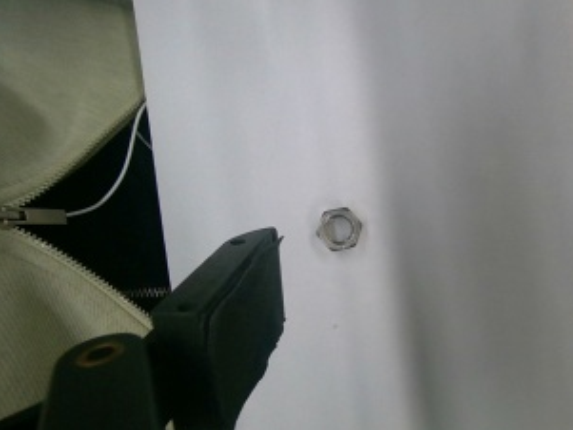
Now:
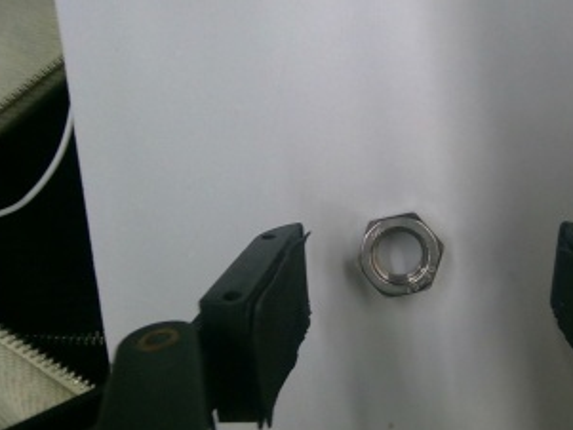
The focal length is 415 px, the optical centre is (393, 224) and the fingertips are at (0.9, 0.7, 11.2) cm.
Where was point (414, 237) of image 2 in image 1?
[346, 219]
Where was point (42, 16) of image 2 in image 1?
[109, 83]
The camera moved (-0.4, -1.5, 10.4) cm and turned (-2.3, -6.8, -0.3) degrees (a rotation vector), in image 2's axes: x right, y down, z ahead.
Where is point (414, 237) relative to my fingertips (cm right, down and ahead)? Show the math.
Match in image 1: (346, 219)
Lens distortion: small
With the camera's turn undone = (346, 219) rotated by (2.3, 6.8, 0.3) degrees = (396, 202)
Shift in y = 202 − 237 = -35 px
Pixels from centre = 202 − 224 = -22 px
Depth = (focal length × move down − pixels from centre × move ahead) / shift = (415 × (-1.5) − (-22) × 10.4) / (-35) = (-622.5 − (-228.8)) / (-35) = -393.7 / (-35) = 11.2 cm
Right of the camera = (x − centre x) × depth / focal length = (414 − 393) × 11.2 / 415 = 0.6 cm
Down from the camera = (y − centre y) × depth / focal length = (237 − 224) × 11.2 / 415 = 0.4 cm
Offset = (right, down, depth) − fingertips = (0.6, 0.4, 11.2) − (0.9, 0.7, 11.2) = (-0.3, -0.3, 0.0) cm
If I closed now, would that point be between the fingertips? yes
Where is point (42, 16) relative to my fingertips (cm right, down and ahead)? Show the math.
Match in image 1: (109, 83)
Lens distortion: small
With the camera's turn undone = (109, 83) rotated by (2.3, 6.8, 0.3) degrees = (174, 73)
Shift in x = 174 − 42 = 132 px
Pixels from centre = 174 − 393 = -219 px
Depth = (focal length × move right − pixels from centre × move ahead) / shift = (415 × (-0.4) − (-219) × 10.4) / 132 = (-166 − (-2277.6)) / 132 = 2111.6 / 132 = 16.0 cm
Right of the camera = (x − centre x) × depth / focal length = (42 − 393) × 16.0 / 415 = -13.5 cm
Down from the camera = (y − centre y) × depth / focal length = (16 − 224) × 16.0 / 415 = -8.0 cm
Offset = (right, down, depth) − fingertips = (-13.5, -8.0, 16.0) − (0.9, 0.7, 11.2) = (-14.4, -8.7, 4.8) cm
If I closed now, would that point be between the fingertips? no
